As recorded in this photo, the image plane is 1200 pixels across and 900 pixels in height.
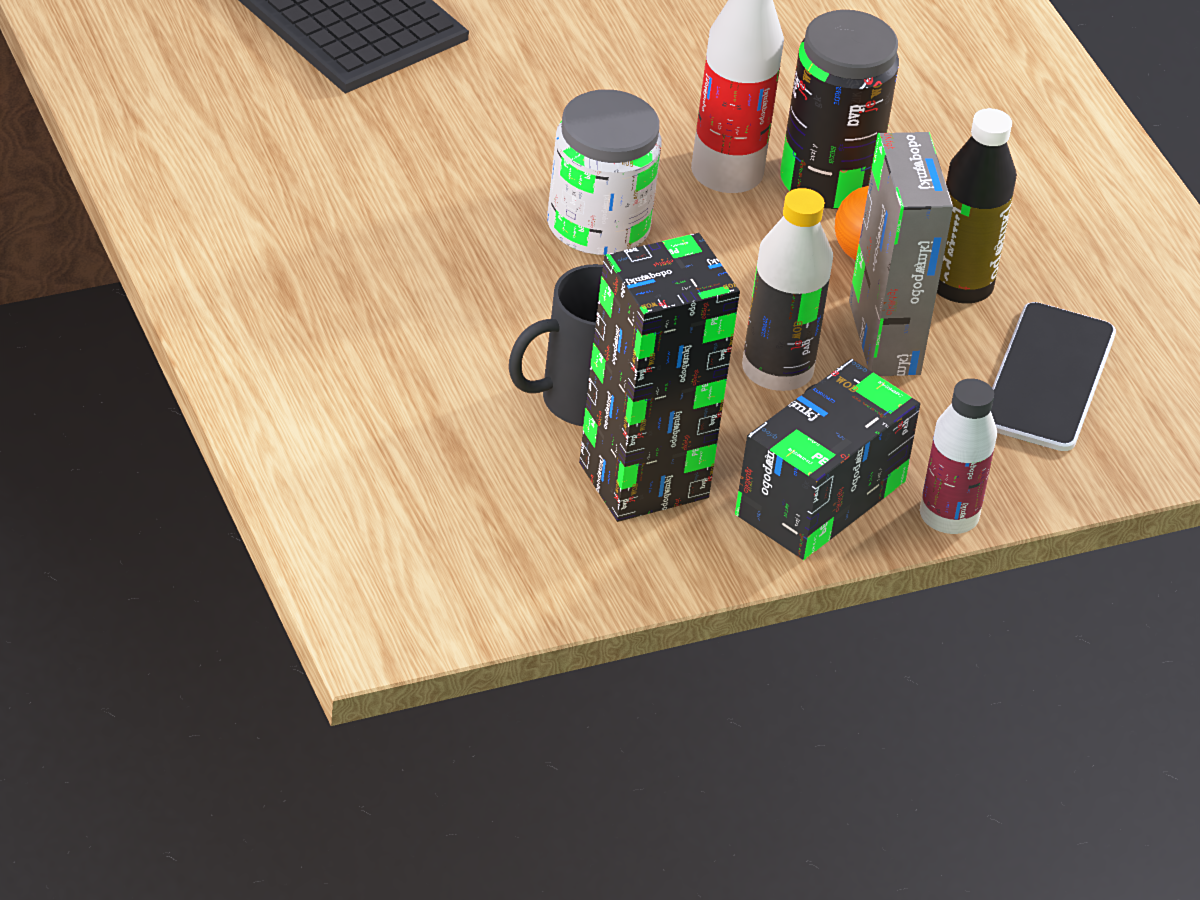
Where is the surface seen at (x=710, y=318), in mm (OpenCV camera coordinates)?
(80, -95, 3183)

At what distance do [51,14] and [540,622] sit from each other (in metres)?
0.79

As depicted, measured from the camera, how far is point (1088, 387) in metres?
3.44

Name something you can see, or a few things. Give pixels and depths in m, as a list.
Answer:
- bottle (978,209): 3.443 m
- jar (839,103): 3.499 m

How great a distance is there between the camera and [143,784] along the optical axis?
432.5 cm

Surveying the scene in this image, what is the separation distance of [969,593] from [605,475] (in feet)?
4.57

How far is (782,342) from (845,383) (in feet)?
0.31

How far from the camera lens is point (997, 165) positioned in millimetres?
3425

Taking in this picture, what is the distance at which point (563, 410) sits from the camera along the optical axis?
3362mm

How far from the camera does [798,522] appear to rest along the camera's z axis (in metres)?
3.26

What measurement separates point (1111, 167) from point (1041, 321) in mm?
222

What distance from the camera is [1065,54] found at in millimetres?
3759

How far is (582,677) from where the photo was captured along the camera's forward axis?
14.712ft

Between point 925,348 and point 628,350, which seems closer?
point 628,350

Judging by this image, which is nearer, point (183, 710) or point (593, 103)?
point (593, 103)

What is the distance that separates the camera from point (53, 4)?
3682mm

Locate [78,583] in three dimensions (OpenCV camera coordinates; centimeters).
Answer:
(-53.6, 13.7, 451.6)

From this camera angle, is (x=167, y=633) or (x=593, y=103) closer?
(x=593, y=103)
